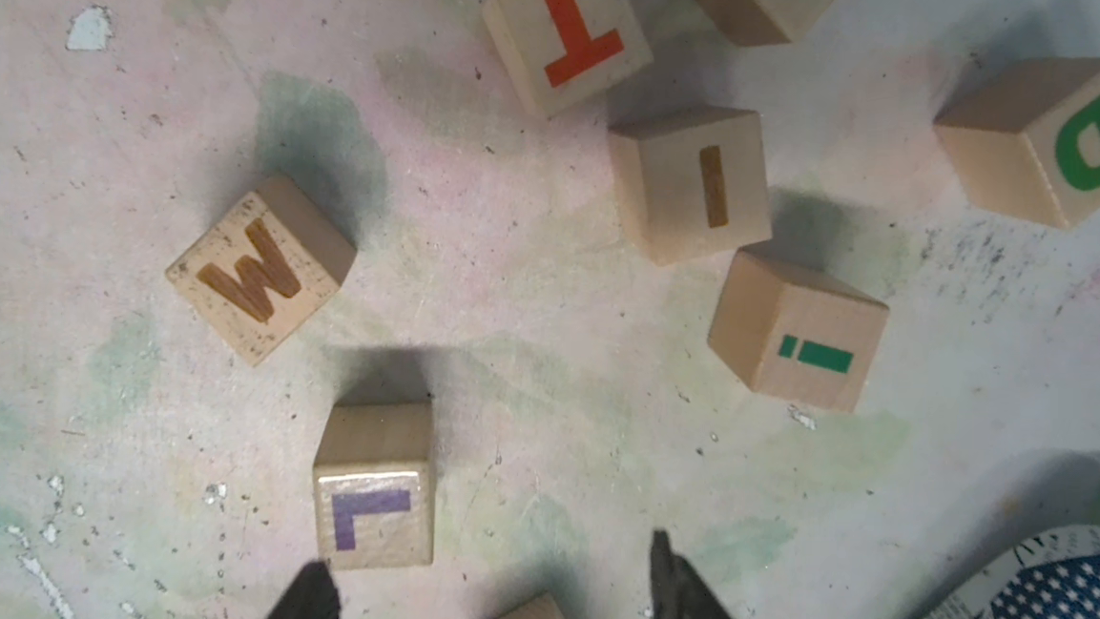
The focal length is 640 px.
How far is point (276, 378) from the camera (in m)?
0.188
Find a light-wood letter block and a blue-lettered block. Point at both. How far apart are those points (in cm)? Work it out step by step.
Light-wood letter block: at (263, 271), depth ≈ 15.1 cm
Blue-lettered block: at (371, 469), depth ≈ 16.4 cm
Offset in the image plane ≈ 5.3 cm
Depth offset = 16.4 - 15.1 = 1.3 cm
Distance = √(offset in the image plane² + depth offset²) = √(5.3² + 1.3²) = 5.5 cm
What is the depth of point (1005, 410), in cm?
20.7
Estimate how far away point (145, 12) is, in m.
0.166
